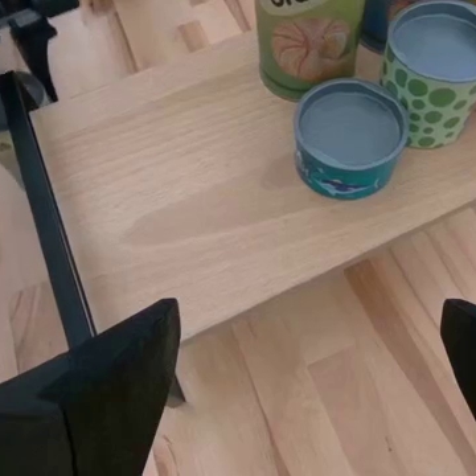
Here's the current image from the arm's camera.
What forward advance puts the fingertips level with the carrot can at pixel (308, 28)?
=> About 16.7 cm along the axis.
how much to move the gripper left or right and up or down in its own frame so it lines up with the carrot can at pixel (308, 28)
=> Go 0.7 cm right and 8.3 cm up.
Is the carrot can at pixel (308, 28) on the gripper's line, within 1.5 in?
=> no
